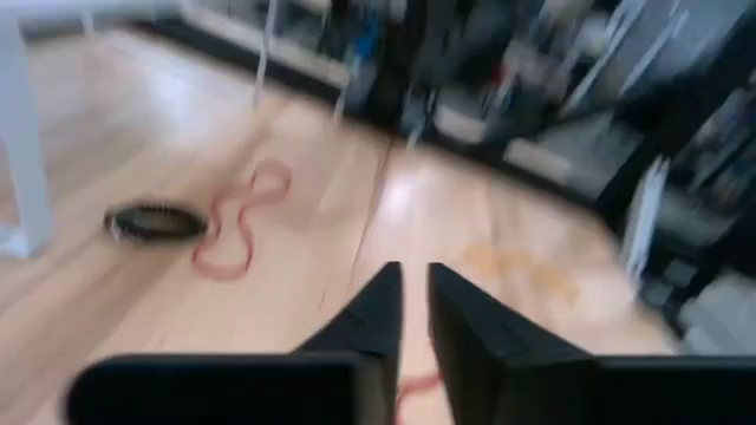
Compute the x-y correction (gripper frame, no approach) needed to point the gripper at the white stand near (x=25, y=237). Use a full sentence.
The sideways and vertical offset from the gripper's axis to the white stand near (x=25, y=237) is 7.9 in left and 1.0 in down.
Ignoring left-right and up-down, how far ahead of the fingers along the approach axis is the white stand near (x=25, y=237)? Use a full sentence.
For the fingertips to be even with the white stand near (x=25, y=237), the arm must advance 3.5 in.
